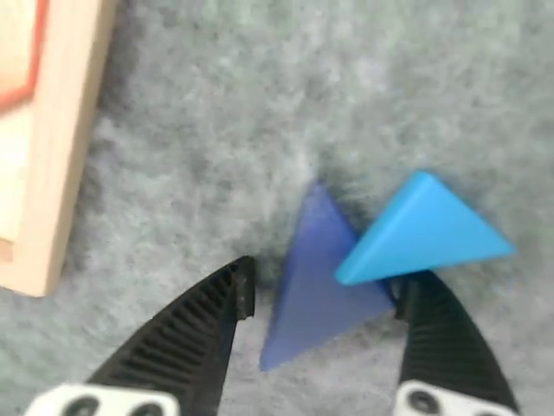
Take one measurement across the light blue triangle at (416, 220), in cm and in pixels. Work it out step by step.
Physical span ≈ 2.4 cm
Opposite edges: (409, 178), (426, 269)
Span in the image = √((426 - 409)² + (269 - 178)²) = 93 px
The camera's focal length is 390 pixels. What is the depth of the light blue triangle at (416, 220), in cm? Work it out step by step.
Distance = focal length · physical span / span in the image = 390 · 2.4 / 93 = 10.1 cm
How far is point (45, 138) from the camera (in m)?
0.09
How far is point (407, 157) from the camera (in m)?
0.10
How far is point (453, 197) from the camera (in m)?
0.09
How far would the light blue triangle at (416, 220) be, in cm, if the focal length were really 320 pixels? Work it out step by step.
Distance = focal length · physical span / span in the image = 320 · 2.4 / 93 = 8.3 cm
